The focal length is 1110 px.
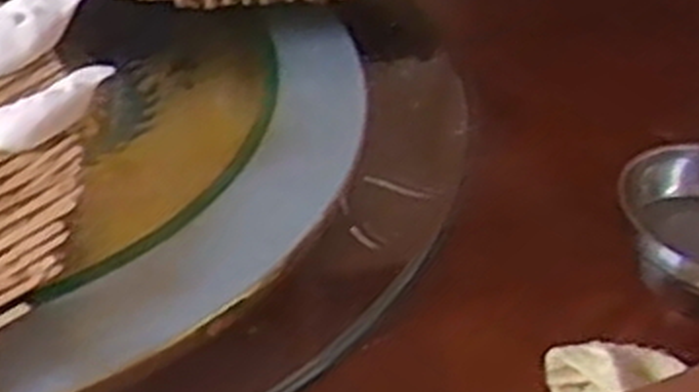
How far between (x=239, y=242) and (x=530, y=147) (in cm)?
32.7

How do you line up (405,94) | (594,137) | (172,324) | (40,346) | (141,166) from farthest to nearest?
(594,137)
(405,94)
(141,166)
(172,324)
(40,346)

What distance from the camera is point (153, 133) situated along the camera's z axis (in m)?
0.587

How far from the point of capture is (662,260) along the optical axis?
532mm

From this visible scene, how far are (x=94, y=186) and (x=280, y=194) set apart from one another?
3.92 inches

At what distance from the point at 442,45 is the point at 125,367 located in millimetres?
374

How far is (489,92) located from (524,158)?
0.063 m

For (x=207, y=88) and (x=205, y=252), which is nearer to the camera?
(x=205, y=252)

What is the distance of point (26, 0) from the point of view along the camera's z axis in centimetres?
57.1

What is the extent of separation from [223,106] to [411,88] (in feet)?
0.352

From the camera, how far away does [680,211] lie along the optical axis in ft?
1.964

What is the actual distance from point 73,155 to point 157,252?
0.192 ft

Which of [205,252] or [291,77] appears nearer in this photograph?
[205,252]

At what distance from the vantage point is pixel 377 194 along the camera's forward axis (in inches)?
21.55

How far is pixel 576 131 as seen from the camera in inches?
30.96

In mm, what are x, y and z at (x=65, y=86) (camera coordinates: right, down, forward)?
(-132, -51, 515)

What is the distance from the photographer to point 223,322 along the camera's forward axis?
479 millimetres

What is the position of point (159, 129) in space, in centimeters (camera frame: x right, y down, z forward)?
(-10.1, -3.5, 58.9)

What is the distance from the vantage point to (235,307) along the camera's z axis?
0.483 meters

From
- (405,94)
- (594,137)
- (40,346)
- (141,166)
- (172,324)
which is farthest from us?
(594,137)

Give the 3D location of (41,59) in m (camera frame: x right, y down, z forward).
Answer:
(-0.157, -0.070, 0.567)

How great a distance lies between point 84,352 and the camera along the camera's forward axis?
46.8cm

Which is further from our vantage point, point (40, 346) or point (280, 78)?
point (280, 78)
